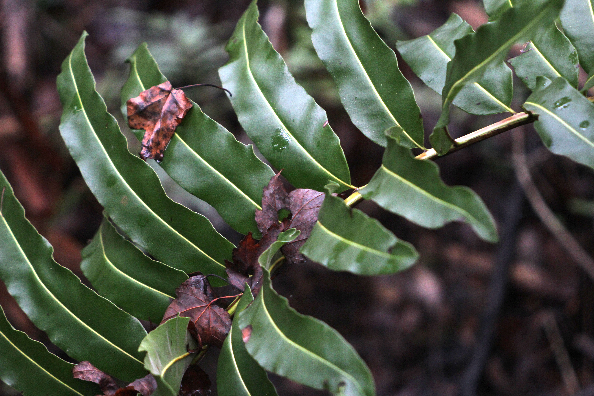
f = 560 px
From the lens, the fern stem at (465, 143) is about 29.4 cm away.
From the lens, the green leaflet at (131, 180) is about 32.1 cm away.
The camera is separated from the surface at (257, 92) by 32.0 cm.
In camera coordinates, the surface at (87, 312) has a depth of 31.5 cm.
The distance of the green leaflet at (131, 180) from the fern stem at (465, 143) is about 18.6 cm.
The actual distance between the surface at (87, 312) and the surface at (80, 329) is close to 1.1 cm.
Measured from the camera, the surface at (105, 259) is 32.5 cm away.
